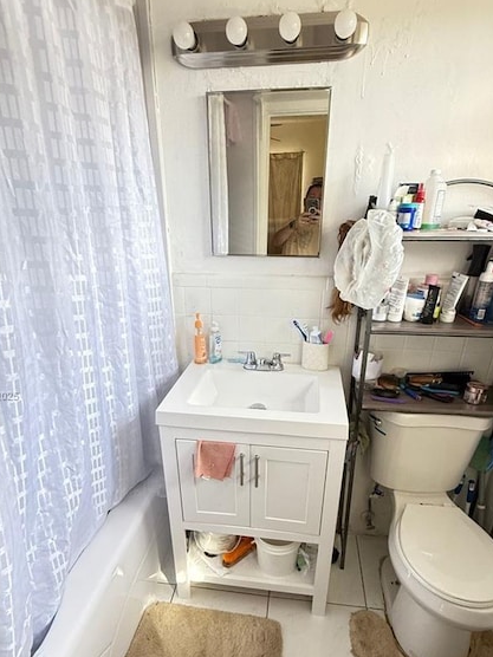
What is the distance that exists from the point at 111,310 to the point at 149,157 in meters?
0.56

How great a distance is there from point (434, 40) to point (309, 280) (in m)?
0.78

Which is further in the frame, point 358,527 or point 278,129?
point 358,527

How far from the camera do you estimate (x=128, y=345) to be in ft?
4.34

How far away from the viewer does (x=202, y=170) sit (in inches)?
62.0

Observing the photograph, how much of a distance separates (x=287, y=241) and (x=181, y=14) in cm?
77

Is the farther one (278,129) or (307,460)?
(278,129)

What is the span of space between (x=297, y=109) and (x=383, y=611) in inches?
73.4

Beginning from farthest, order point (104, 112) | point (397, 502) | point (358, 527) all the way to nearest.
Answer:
point (358, 527), point (397, 502), point (104, 112)

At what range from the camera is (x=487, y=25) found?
137cm

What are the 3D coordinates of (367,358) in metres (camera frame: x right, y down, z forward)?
(0.42, 0.12, 1.41)

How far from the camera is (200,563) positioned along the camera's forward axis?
1494mm

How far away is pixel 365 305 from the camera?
1.34 m

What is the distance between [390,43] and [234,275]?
2.80ft

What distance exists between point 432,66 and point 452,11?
0.45 ft

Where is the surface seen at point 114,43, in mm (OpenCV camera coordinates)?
(-381, -792, 1302)

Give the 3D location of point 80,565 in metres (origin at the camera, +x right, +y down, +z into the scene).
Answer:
(-0.52, 0.74, 1.13)

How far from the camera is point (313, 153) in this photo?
4.88ft

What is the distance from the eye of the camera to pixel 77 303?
1.08 m

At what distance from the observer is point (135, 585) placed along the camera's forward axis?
4.23 feet

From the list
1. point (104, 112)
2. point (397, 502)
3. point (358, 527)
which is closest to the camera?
point (104, 112)

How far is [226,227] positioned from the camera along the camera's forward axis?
5.17ft

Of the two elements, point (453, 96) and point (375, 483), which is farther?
point (375, 483)
